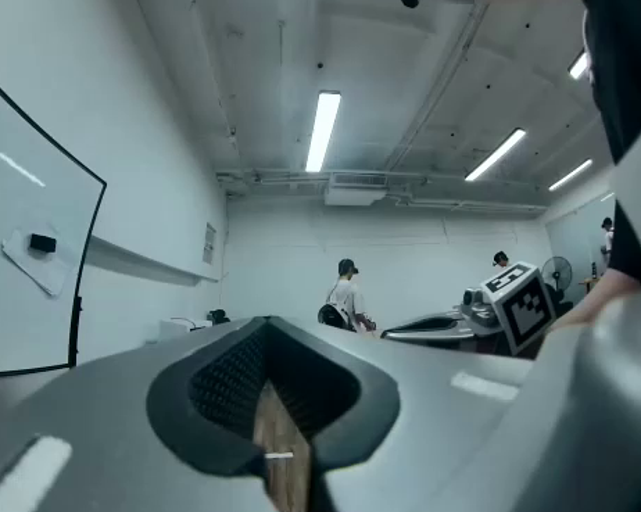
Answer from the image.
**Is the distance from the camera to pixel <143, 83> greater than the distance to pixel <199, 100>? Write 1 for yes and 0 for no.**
0

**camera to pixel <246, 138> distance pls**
2.42 meters.

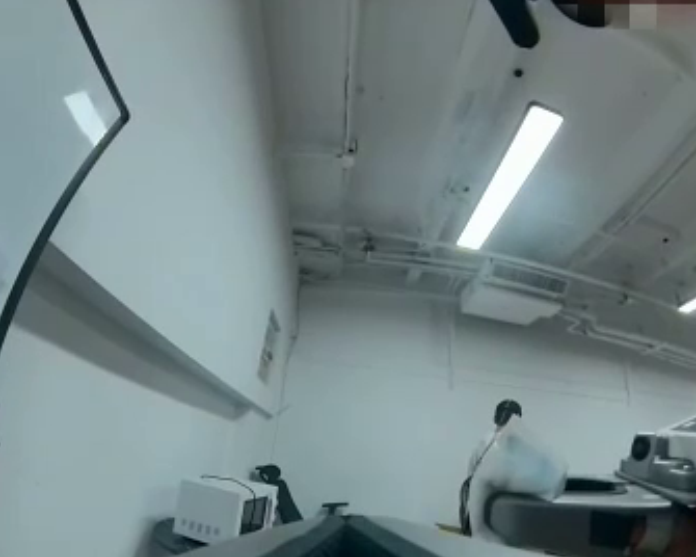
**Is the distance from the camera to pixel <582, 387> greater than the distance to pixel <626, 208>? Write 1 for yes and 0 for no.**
1

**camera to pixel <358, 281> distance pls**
3.64 meters.

